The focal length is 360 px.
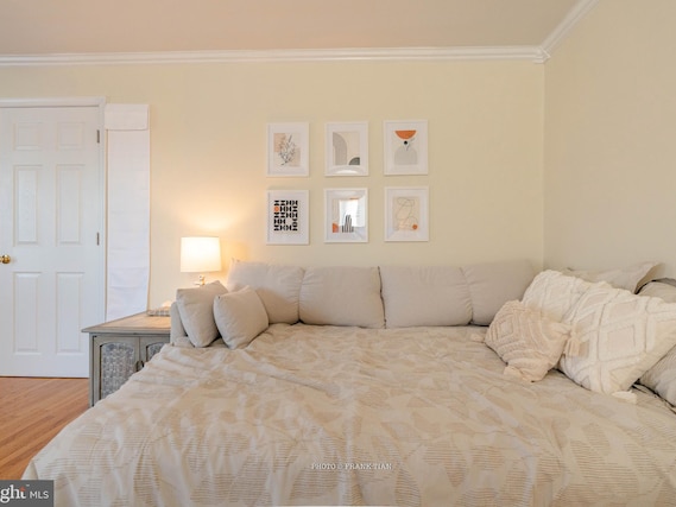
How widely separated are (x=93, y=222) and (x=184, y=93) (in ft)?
4.20

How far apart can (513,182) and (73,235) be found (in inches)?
140

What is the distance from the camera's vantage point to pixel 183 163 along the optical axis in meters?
2.93

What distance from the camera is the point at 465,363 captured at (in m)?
1.60

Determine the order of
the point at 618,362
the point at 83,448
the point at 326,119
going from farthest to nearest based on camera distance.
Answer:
the point at 326,119
the point at 618,362
the point at 83,448

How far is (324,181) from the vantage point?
2.85m

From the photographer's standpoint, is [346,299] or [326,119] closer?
[346,299]

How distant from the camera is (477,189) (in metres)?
2.77

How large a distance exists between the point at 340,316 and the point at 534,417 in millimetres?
1414

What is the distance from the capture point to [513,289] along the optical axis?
7.74ft

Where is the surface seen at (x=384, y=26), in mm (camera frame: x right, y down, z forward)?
(320, -1552, 2450)

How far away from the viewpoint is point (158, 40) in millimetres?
2692

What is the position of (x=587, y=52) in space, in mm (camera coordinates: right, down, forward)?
(1562, -1256, 2190)

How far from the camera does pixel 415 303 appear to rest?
2374 millimetres

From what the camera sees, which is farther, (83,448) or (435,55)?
(435,55)

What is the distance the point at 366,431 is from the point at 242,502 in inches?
14.7

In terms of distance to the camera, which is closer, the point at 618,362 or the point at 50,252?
the point at 618,362

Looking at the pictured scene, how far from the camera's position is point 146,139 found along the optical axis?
2.93 metres

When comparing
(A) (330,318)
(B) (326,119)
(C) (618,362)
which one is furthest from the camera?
(B) (326,119)

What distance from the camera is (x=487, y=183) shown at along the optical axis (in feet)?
9.06

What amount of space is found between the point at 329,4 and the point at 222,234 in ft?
5.82

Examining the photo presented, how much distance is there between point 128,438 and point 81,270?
2.49 meters

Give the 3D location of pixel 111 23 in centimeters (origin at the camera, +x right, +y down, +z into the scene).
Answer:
(-152, -155, 248)
